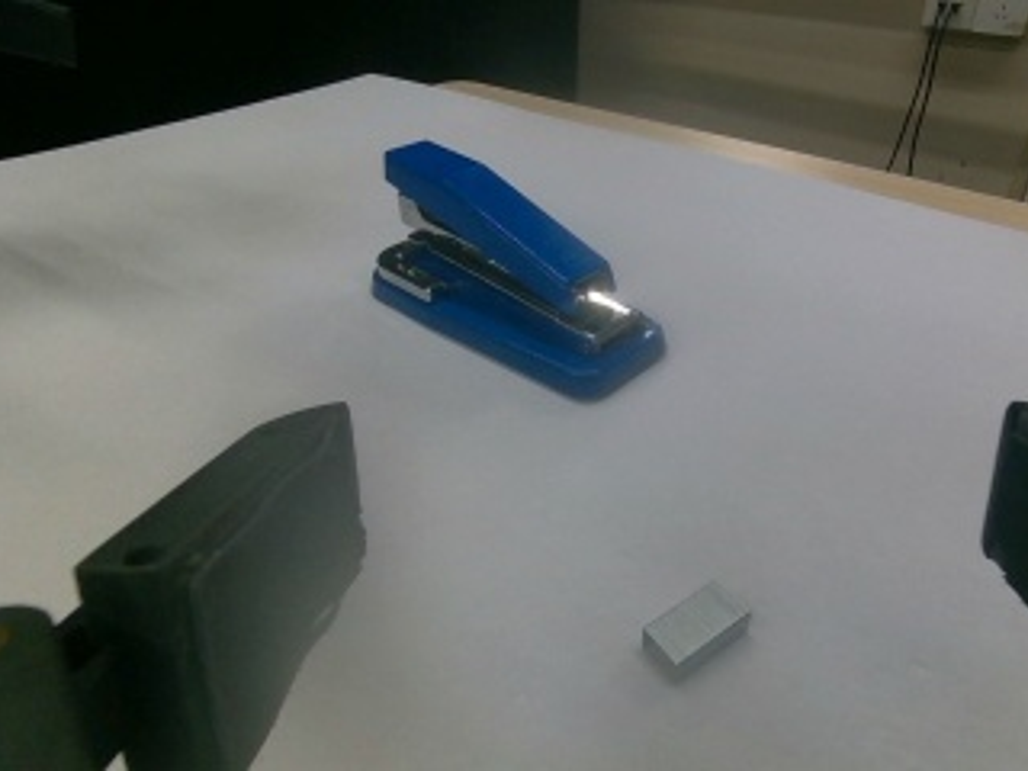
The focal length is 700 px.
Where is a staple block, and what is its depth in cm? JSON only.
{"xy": [695, 624], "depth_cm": 16.7}
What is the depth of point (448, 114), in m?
0.528
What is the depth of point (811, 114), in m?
1.430
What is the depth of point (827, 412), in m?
0.241
